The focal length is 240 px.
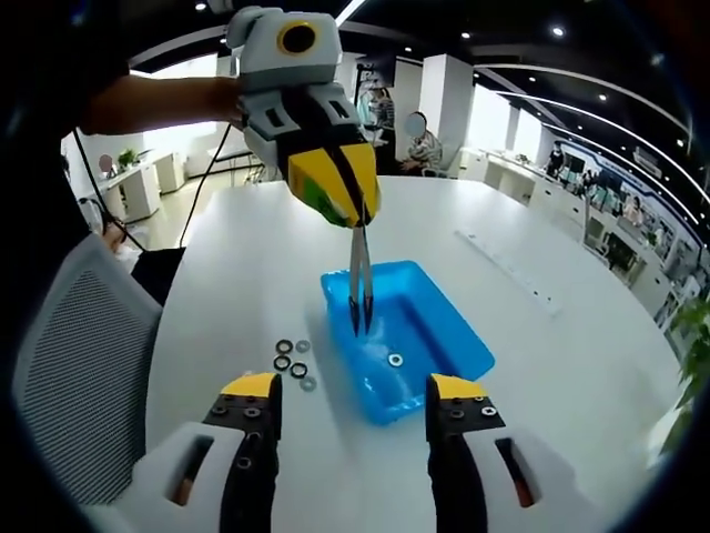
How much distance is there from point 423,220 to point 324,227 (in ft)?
0.77

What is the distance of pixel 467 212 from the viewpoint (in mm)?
614

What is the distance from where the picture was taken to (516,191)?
2.61 metres

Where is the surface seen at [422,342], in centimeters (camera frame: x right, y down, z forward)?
(7.5, 8.1, 25.1)

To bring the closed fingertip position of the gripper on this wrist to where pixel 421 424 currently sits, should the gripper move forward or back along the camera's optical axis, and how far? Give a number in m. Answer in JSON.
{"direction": "forward", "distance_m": 0.050}

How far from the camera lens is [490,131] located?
3.80 m

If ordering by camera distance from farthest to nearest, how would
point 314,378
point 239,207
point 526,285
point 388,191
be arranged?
point 388,191, point 239,207, point 526,285, point 314,378

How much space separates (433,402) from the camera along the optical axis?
82mm

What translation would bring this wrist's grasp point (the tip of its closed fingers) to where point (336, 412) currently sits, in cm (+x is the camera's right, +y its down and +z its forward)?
(-2.2, 6.5, 5.8)

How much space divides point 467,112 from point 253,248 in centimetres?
468.8

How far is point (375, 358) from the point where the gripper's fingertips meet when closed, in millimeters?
112

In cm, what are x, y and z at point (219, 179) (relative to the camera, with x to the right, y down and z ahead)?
(-233.9, -156.6, 328.1)

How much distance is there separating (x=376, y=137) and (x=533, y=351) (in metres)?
2.28

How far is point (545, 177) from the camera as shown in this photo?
2.94 m

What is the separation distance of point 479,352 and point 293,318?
0.686 ft

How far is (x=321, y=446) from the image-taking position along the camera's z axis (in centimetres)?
15.5

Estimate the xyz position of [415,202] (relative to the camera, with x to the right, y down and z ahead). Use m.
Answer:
(0.166, -0.193, 0.626)

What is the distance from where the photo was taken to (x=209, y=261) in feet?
1.14

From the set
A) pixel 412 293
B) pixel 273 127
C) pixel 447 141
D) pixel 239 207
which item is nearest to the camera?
pixel 273 127

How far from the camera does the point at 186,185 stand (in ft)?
10.44

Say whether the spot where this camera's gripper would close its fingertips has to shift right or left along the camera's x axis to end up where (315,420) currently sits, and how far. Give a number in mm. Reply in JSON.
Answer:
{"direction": "left", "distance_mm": 40}

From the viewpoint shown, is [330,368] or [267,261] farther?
[267,261]

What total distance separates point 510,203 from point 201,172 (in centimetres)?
467.0

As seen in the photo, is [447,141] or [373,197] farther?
[447,141]

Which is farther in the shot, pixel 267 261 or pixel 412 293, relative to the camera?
pixel 267 261

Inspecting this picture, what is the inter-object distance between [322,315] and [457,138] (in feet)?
14.91

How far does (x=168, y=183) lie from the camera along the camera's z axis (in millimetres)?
2788
